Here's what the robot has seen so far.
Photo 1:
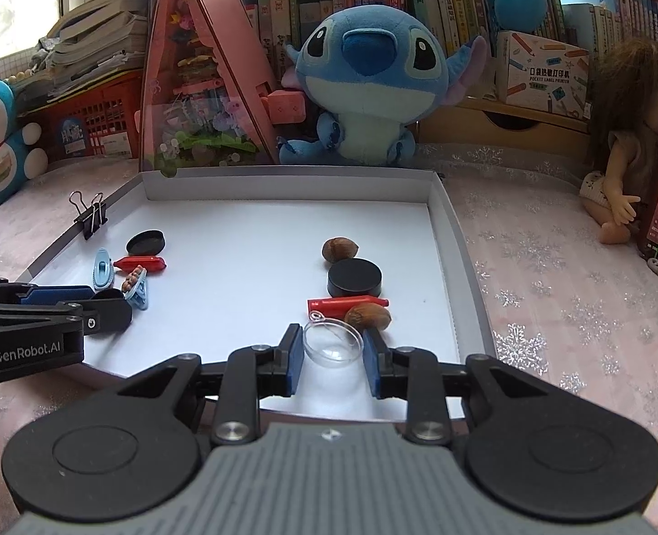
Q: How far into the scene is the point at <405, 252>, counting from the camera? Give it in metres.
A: That's 0.243 metres.
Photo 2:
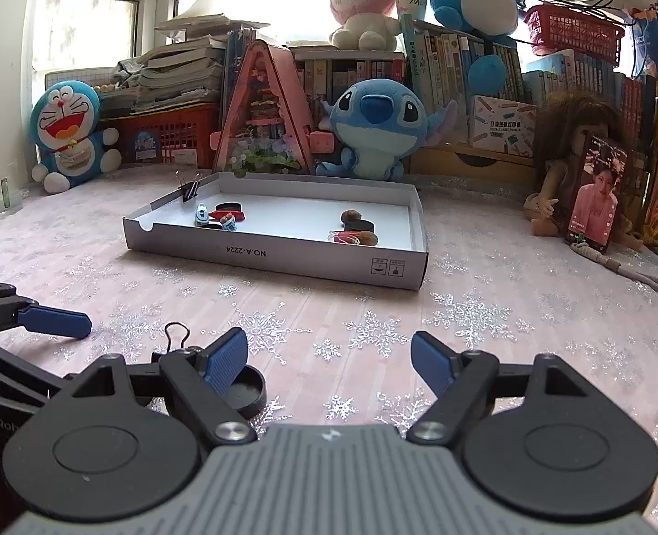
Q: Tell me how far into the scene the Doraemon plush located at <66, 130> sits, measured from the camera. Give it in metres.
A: 0.512 metres.
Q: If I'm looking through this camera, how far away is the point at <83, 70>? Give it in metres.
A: It's about 0.588 metres away.
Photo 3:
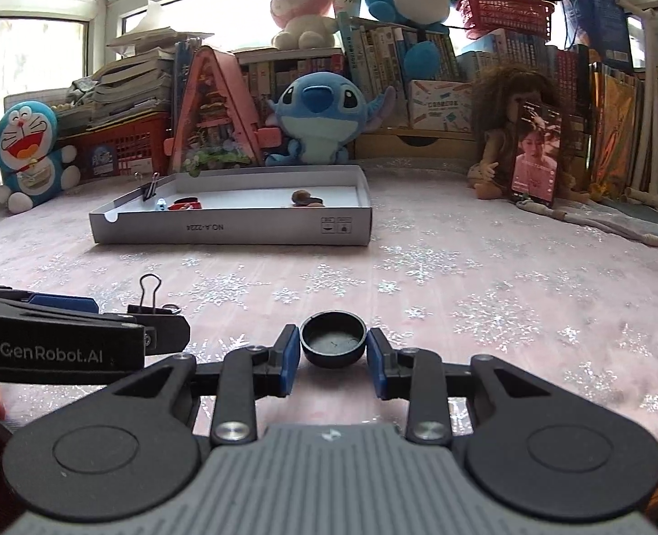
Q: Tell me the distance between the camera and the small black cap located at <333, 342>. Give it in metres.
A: About 0.157 metres.
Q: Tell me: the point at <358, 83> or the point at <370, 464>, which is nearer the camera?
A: The closer one is the point at <370, 464>.
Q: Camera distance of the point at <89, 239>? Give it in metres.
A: 0.330 metres or so.
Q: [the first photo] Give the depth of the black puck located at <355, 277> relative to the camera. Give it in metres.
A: The black puck located at <355, 277> sits about 0.208 metres away.
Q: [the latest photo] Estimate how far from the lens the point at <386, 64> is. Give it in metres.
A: Roughly 0.590 metres from the viewpoint.
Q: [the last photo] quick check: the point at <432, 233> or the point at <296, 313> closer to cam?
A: The point at <296, 313> is nearer.
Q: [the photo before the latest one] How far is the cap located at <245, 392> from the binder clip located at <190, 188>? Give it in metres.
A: About 0.339 metres.
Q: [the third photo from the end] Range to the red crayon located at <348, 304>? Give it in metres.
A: Depth: 0.188 metres.
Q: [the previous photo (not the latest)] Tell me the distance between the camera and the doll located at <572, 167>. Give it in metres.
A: About 0.404 metres from the camera.
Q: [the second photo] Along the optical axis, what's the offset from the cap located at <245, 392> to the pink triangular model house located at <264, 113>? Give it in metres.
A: About 0.336 metres.
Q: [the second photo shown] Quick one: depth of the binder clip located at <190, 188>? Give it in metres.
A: The depth is 0.422 metres.
